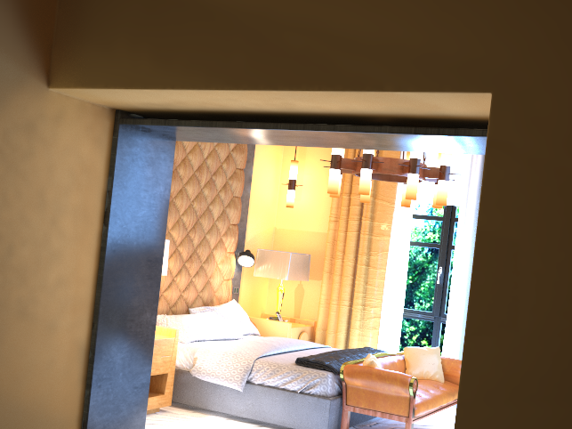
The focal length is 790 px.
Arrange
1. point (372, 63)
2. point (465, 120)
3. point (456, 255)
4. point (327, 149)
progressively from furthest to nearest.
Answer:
point (327, 149) → point (456, 255) → point (465, 120) → point (372, 63)

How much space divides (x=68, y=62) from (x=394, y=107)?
1839mm

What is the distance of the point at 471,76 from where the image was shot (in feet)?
10.9

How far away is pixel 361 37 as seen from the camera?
359cm

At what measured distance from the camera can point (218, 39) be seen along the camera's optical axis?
396 cm

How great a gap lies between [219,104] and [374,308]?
4545 mm

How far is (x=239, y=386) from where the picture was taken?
6.33m

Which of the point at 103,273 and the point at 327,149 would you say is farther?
the point at 327,149

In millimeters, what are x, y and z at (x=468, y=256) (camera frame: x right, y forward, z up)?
(1859, 7954, -429)

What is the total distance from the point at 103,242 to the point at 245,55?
1.68 metres

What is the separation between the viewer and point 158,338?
6357 millimetres

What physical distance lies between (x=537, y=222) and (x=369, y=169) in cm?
304

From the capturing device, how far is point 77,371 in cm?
482

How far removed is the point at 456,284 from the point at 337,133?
422 cm

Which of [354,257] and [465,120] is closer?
[465,120]

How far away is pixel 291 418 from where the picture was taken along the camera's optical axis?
6.17 metres

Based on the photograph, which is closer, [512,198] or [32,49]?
[512,198]

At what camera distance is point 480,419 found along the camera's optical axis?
317 centimetres

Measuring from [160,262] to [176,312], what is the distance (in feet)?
7.36

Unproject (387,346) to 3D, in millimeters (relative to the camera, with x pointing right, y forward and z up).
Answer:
(1081, 8304, -1407)

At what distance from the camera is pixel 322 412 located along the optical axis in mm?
6047

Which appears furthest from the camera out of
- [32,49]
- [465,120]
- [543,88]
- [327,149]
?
[327,149]

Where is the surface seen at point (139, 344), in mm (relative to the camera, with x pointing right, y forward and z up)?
(-974, 5247, -861)
